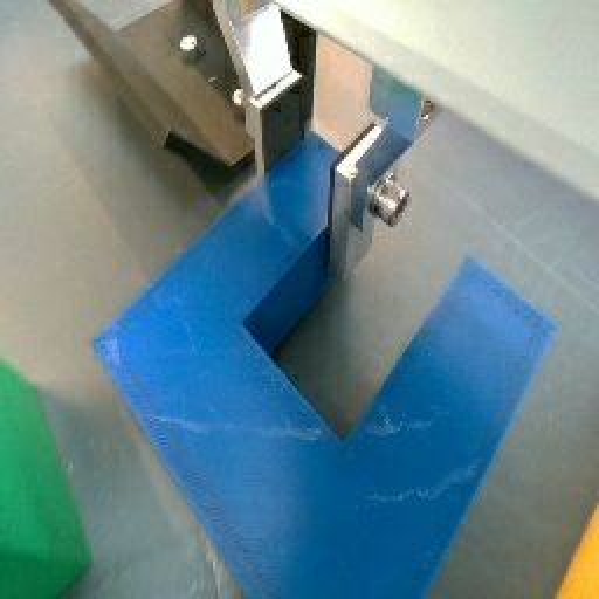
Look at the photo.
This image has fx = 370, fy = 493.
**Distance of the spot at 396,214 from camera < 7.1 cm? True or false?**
false

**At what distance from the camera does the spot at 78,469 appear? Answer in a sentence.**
The depth at the spot at 78,469 is 12.9 cm.

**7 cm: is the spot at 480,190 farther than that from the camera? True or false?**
true

